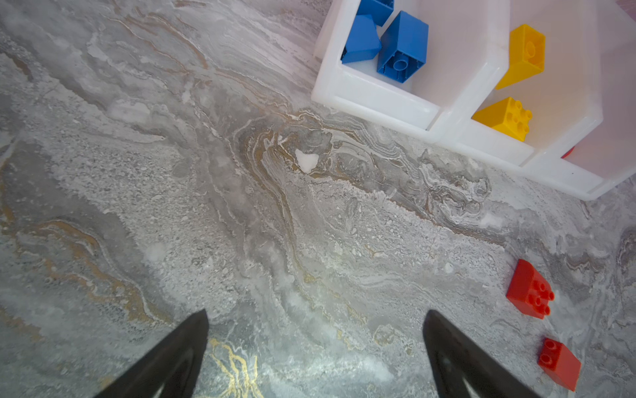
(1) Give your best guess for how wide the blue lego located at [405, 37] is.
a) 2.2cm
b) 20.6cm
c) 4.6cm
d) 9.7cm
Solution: c
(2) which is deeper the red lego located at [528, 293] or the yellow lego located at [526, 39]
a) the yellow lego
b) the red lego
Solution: b
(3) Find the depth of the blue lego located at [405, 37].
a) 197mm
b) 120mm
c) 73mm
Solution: a
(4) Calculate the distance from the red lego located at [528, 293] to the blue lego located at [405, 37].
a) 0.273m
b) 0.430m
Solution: a
